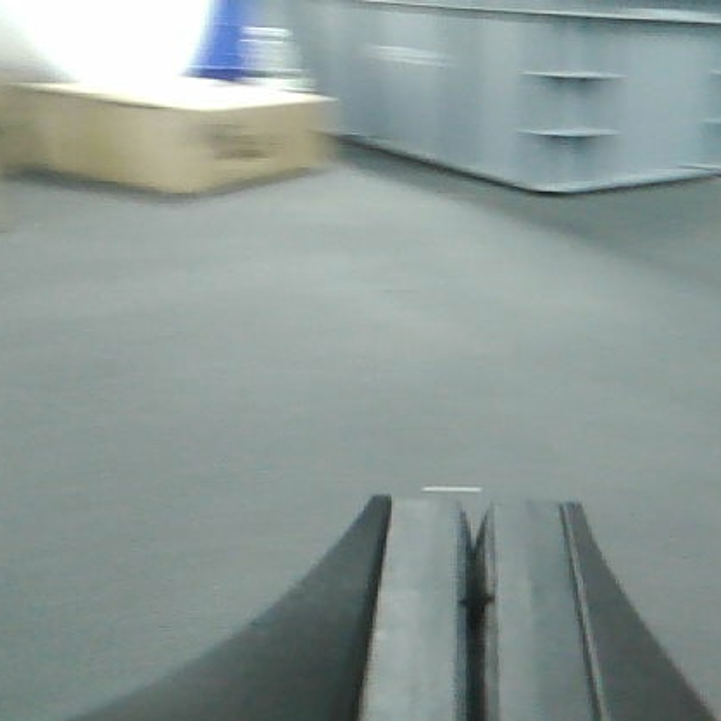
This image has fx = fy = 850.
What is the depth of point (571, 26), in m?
0.87
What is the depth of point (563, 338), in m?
0.55
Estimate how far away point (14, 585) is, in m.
0.30
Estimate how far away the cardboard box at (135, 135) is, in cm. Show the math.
True size ≈ 32.1 cm
Endpoints: (26, 135), (326, 135)
Size in pixels = 326 − 26 = 300 px
Depth = focal length × true size / size in pixels = 850 × 32.1 / 300 = 91.0 cm
